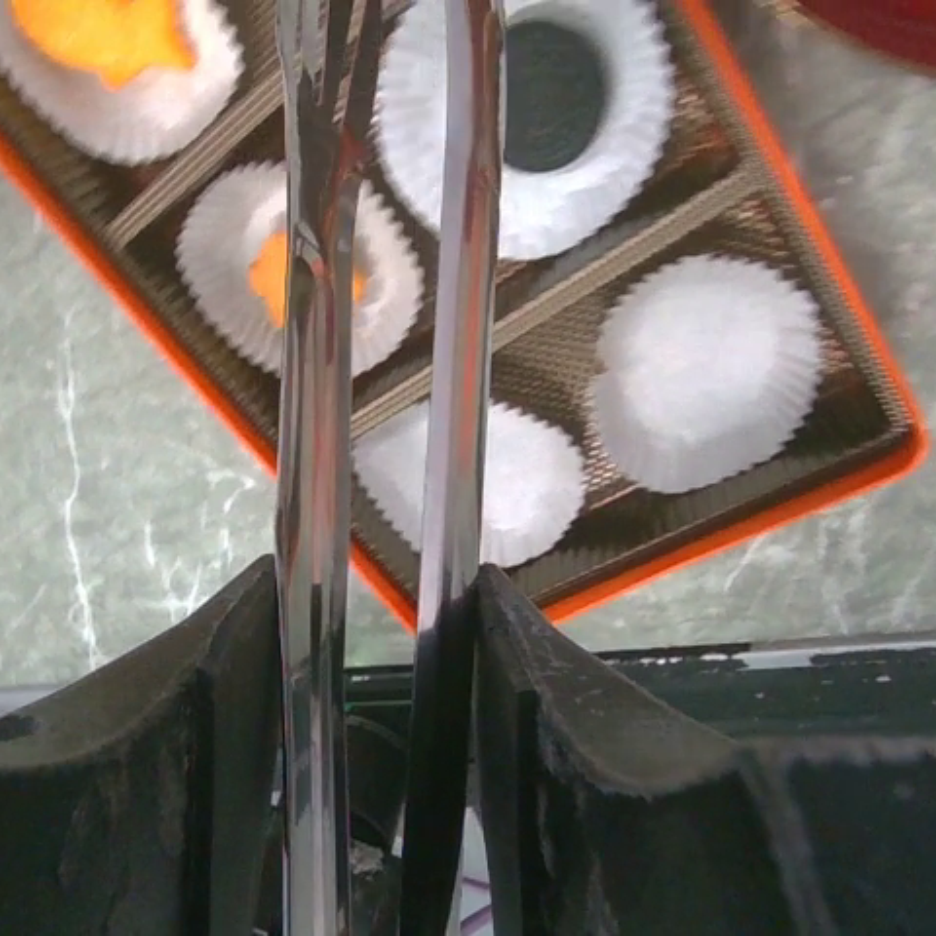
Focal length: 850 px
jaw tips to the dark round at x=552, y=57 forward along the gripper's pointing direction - 18.8 centimeters
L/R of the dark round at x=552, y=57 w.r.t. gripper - right
